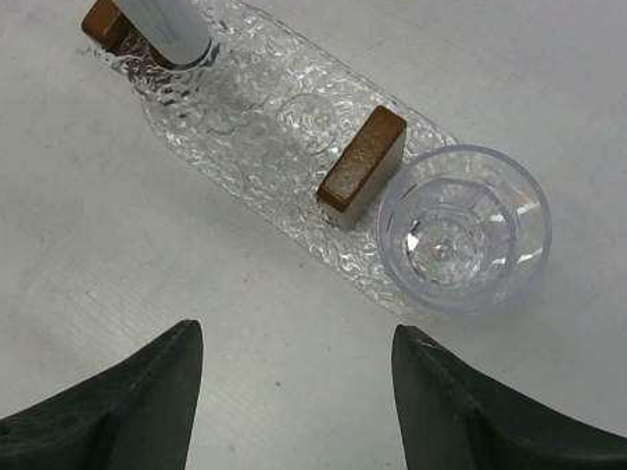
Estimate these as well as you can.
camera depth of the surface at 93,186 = 391 mm
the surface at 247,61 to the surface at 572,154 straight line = 226 mm
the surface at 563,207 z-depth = 352 mm
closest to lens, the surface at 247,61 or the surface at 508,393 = the surface at 508,393
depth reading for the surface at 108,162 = 392 mm
